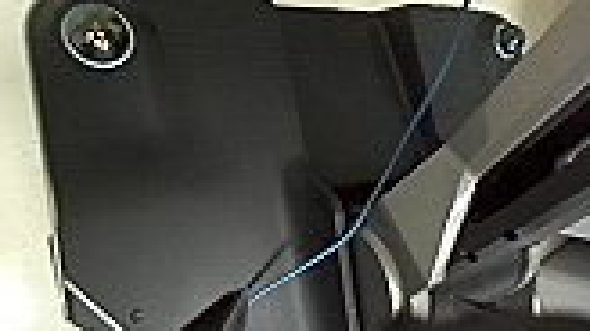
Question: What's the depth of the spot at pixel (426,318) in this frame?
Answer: 10.4 in

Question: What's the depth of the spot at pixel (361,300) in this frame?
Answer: 10.9 in

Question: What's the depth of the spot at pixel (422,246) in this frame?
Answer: 9.8 in

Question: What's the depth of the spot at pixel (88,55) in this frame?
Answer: 10.5 in

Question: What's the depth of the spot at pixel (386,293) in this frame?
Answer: 10.1 in

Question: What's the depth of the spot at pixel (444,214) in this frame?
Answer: 9.4 in

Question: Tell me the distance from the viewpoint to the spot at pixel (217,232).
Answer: 11.5 in

